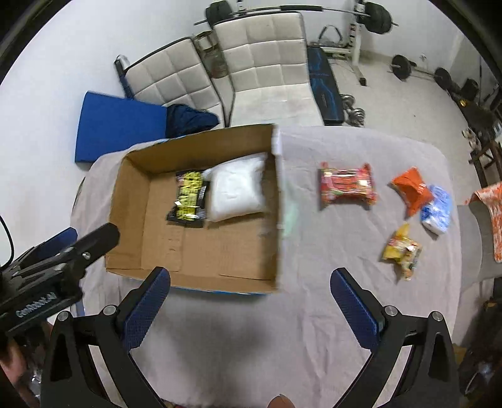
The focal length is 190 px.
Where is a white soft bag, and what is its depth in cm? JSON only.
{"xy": [235, 190], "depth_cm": 31.4}
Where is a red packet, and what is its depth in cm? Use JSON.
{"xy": [346, 185], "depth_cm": 31.2}
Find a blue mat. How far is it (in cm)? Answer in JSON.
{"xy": [115, 125], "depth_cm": 57.5}
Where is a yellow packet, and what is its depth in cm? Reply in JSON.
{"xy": [401, 249], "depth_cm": 25.6}
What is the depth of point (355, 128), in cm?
35.8
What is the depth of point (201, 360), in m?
0.30
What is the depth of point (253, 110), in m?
0.81
